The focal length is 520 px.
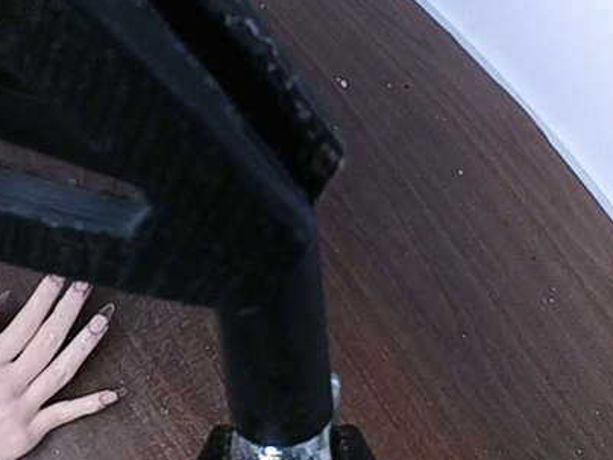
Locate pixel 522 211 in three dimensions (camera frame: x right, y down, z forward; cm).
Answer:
(20.5, -1.4, 46.1)

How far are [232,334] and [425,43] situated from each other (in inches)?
21.27

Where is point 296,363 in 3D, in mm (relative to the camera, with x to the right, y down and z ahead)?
(-1, 17, 65)

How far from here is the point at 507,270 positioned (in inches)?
16.79

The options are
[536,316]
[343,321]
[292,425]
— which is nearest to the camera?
[292,425]

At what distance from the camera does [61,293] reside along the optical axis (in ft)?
1.031

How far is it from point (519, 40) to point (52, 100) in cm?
58.2

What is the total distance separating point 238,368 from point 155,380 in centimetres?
28.5

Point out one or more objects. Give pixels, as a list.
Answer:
- nails (82, 289)

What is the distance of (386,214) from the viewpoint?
16.65 inches

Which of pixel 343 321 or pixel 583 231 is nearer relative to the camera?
pixel 343 321

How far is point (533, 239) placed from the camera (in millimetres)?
450

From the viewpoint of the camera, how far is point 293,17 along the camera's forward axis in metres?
0.507

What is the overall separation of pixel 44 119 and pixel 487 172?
0.452 meters

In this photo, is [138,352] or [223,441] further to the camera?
[138,352]

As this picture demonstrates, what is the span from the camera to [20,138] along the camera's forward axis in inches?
3.17

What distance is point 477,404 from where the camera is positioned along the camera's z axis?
36.7 cm

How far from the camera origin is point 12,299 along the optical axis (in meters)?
0.319
